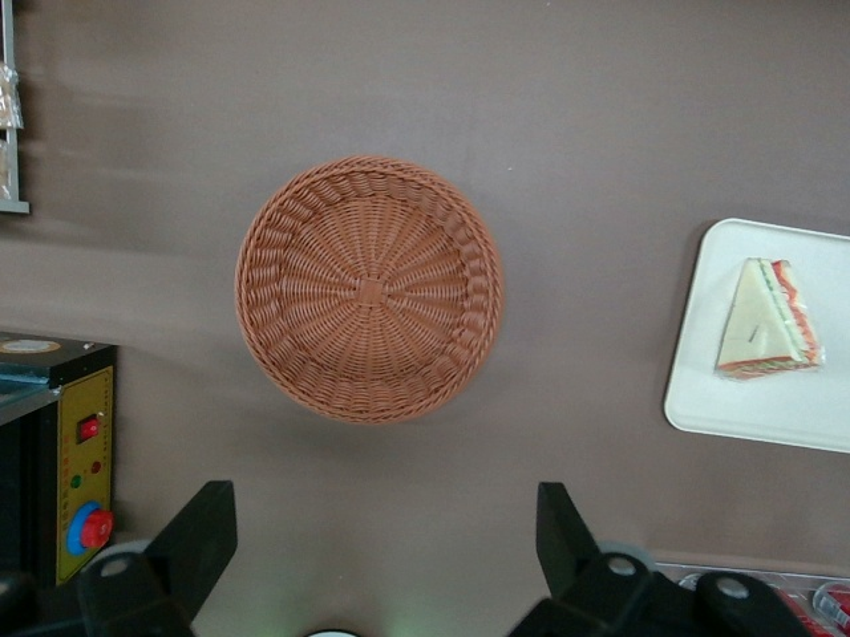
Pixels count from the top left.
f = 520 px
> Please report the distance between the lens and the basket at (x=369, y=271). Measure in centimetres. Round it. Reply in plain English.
The basket at (x=369, y=271) lies at roughly 60 centimetres from the camera.
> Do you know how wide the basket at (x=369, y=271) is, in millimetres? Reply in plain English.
The basket at (x=369, y=271) measures 289 millimetres across.
